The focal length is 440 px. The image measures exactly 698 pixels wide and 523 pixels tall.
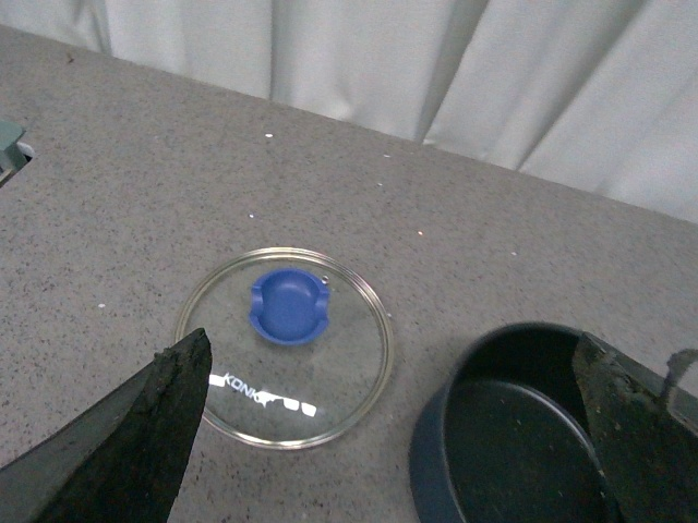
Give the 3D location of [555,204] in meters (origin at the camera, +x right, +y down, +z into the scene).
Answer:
(0.246, -0.077, 0.514)

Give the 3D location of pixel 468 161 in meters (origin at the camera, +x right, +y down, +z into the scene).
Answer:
(0.147, -0.131, 0.533)

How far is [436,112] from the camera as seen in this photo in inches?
19.80

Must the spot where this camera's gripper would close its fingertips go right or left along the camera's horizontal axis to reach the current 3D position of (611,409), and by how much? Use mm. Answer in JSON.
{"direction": "right", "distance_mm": 42}

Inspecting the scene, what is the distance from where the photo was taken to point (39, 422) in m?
0.280

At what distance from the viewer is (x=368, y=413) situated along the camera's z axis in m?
0.323

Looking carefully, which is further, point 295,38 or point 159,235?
point 295,38

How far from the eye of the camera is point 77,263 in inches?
13.99

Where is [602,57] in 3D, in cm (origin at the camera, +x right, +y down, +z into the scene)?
(24.8, -20.7, 42.0)

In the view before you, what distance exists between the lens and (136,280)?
1.165ft

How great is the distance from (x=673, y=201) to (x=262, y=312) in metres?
0.522

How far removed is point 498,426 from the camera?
0.329m

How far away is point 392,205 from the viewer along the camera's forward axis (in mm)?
462

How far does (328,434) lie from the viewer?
303 mm

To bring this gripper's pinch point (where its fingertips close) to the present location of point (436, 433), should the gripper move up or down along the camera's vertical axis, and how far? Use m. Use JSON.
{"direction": "down", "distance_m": 0.075}

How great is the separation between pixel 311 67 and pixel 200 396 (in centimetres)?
48.2

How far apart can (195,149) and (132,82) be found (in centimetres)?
14.2

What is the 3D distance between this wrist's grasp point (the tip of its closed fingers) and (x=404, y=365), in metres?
0.259

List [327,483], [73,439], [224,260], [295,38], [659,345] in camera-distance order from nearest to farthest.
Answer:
[73,439]
[327,483]
[224,260]
[659,345]
[295,38]

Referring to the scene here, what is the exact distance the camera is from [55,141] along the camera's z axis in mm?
433

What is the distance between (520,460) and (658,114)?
37.8 cm

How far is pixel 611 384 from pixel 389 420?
254 mm

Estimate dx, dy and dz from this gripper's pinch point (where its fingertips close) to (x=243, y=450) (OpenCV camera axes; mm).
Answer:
(-81, 104, 190)

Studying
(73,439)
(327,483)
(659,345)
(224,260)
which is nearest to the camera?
(73,439)

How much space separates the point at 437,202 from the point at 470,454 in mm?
265

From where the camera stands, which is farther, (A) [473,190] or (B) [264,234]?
(A) [473,190]

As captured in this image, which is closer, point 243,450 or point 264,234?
point 243,450
